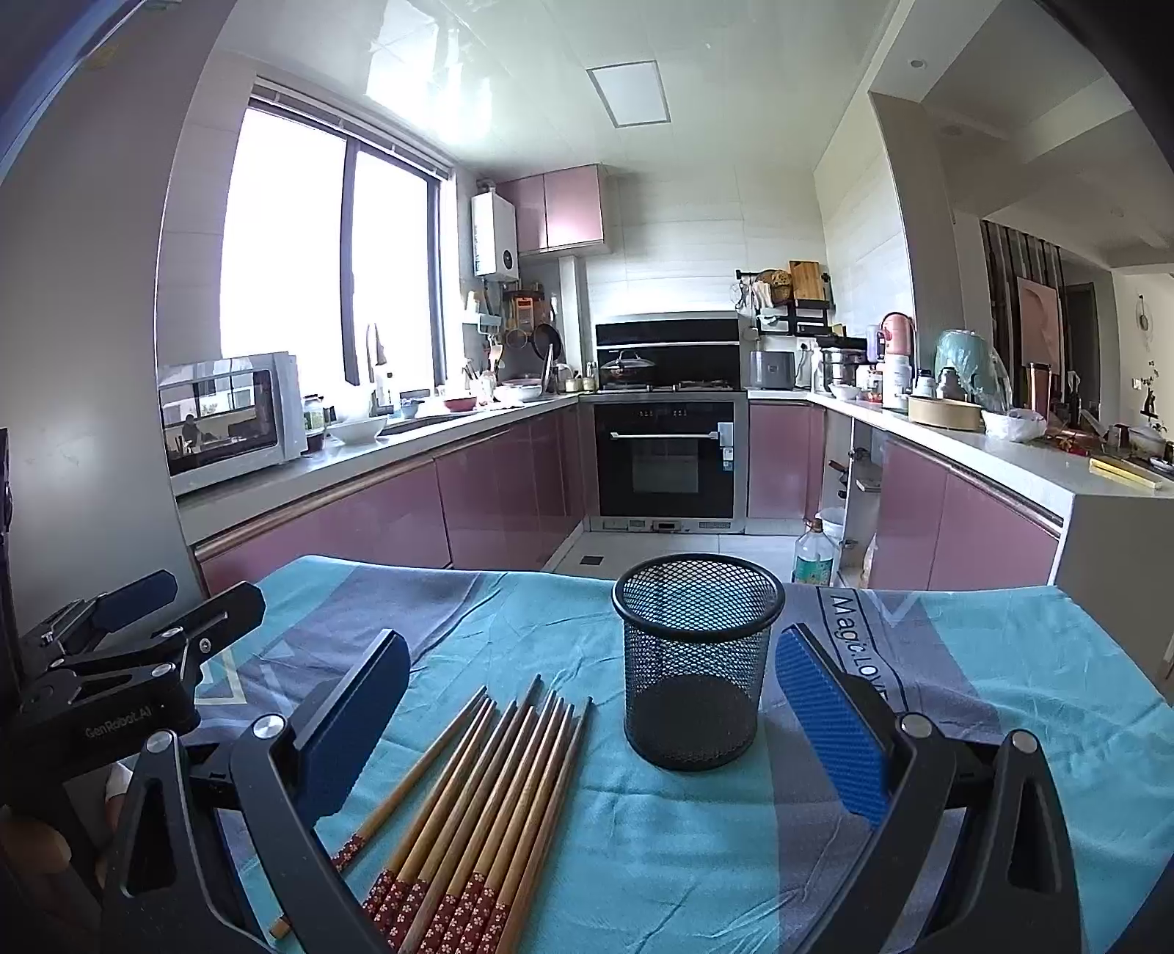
the oven at column 670, row 455 span across: 0.79 m.
the wooden chopstick at column 381, row 813 distance from lens: 0.17 m.
depth reading for the oven at column 670, row 455: 2.31 m.
